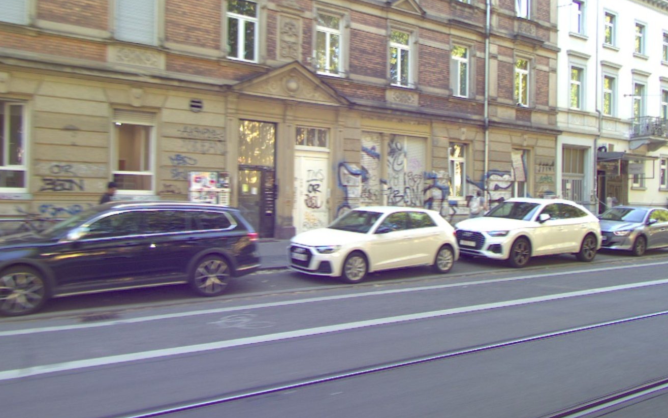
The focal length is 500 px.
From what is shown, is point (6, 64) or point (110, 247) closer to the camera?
point (110, 247)

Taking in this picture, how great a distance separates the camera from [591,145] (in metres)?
25.3

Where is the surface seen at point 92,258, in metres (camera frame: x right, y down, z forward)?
(-3.58, 0.70, 7.25)

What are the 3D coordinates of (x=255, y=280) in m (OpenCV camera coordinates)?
(-1.49, 1.30, 9.37)

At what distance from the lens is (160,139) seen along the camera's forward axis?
13.8 meters

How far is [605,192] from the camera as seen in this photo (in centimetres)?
3033

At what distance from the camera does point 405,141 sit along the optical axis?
63.3 feet

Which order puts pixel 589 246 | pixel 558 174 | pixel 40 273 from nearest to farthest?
1. pixel 40 273
2. pixel 589 246
3. pixel 558 174

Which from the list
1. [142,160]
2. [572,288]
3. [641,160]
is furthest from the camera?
[641,160]

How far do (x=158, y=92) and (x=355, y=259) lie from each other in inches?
305

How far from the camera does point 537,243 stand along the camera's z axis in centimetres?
1296

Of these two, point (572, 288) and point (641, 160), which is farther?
point (641, 160)

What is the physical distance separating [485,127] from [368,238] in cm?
1295

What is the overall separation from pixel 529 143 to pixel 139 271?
64.2ft

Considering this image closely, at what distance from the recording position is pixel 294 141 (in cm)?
1913

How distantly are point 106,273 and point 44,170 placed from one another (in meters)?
6.51

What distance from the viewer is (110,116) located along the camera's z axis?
43.7 feet

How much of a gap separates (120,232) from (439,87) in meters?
14.6

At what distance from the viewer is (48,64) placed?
1201cm

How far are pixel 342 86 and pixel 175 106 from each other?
19.5 feet

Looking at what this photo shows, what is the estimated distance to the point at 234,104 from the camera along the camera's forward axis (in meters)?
15.0

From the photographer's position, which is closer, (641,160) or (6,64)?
(6,64)

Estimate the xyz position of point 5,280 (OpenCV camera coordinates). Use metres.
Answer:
(-4.48, 0.94, 6.63)
